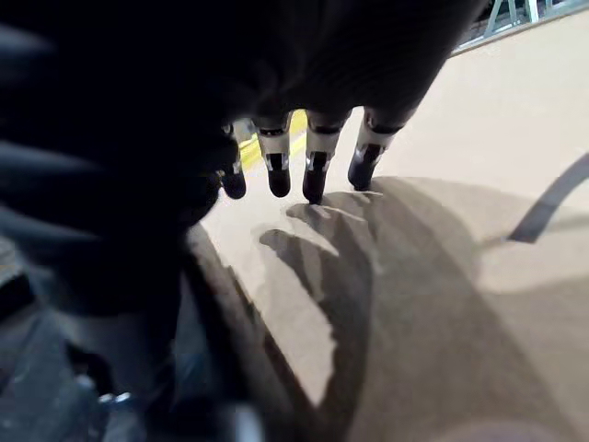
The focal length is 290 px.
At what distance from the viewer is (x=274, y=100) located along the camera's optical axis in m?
0.100

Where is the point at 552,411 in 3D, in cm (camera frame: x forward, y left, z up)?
(6.5, -6.2, -4.0)

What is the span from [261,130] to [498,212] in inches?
4.16

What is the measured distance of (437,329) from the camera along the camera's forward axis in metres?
0.098

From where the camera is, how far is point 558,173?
114mm

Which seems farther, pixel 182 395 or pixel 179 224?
pixel 182 395

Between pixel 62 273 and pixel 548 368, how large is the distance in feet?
0.353

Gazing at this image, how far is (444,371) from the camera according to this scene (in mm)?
83

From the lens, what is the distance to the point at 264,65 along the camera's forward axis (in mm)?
63

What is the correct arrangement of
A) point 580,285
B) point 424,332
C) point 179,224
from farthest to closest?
point 424,332 > point 580,285 > point 179,224

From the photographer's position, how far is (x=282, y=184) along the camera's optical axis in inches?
7.18

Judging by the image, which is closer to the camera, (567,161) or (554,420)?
(554,420)

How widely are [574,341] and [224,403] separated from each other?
101mm

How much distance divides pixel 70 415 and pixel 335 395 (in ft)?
0.465

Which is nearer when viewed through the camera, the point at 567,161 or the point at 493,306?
the point at 493,306

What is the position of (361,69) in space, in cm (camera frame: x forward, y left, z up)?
(8.6, -2.4, 4.9)

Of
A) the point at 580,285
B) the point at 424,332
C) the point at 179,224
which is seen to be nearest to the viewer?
the point at 179,224

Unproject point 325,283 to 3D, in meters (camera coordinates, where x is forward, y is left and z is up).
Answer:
(0.129, -0.020, -0.021)

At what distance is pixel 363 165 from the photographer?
15.7cm

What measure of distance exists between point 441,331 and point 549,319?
0.028 m

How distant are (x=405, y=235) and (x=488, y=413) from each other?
0.072 m

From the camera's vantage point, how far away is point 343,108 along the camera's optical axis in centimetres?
10.8

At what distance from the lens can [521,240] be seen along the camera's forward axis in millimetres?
100
